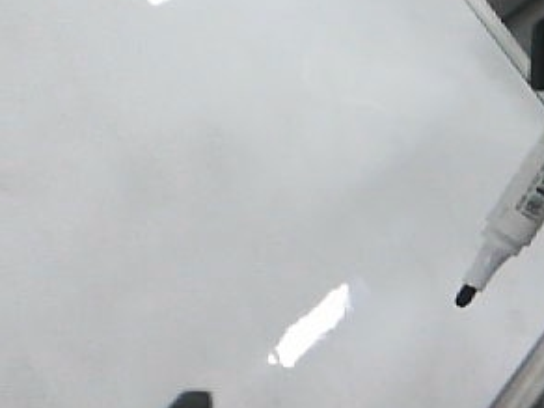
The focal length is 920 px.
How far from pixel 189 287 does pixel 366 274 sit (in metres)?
0.100

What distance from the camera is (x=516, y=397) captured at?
461 mm

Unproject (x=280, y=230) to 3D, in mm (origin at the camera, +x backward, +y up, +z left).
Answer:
(-424, -12, -4)

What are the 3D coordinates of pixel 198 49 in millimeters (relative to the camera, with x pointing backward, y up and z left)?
(-444, 74, 34)

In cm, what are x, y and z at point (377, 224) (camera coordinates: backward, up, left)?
(-46.3, -1.0, -5.3)

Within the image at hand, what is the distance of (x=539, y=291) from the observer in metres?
0.518

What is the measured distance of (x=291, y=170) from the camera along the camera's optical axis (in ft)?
1.458

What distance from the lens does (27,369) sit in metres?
0.329

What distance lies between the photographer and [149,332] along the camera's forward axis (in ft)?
1.189

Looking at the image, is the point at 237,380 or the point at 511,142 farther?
the point at 511,142

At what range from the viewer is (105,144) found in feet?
1.276

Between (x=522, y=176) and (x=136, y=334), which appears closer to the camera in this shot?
(x=522, y=176)

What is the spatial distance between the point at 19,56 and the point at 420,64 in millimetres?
249

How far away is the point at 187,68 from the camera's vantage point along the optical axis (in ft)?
1.426

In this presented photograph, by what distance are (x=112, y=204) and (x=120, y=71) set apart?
0.066 m

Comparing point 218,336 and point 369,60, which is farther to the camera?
point 369,60

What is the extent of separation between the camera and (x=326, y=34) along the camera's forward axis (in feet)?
1.659

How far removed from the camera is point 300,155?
0.453 m

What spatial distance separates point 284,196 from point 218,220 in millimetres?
42

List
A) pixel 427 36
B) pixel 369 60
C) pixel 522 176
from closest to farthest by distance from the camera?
pixel 522 176 < pixel 369 60 < pixel 427 36

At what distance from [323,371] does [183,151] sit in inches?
4.49

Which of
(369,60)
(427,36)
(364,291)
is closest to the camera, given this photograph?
(364,291)
